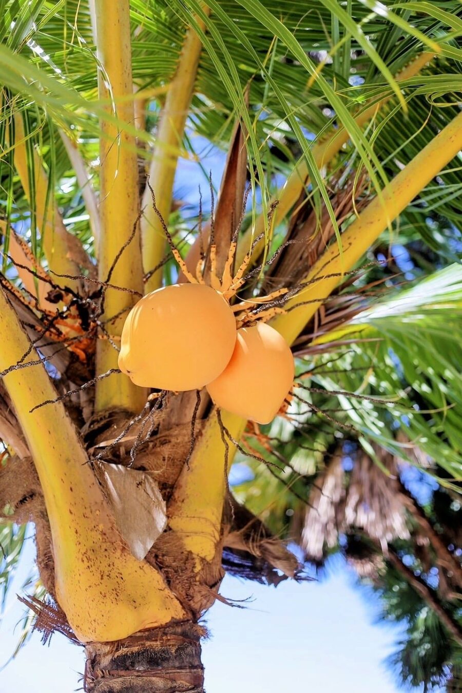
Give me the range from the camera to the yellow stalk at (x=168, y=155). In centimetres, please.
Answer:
Its depth is about 251.0 centimetres.
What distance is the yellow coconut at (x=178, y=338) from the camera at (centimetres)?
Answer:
Around 170.6 centimetres.
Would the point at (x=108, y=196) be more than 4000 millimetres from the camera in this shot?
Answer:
no
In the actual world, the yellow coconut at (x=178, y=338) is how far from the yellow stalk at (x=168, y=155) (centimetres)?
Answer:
Around 92.1 centimetres, point to point.
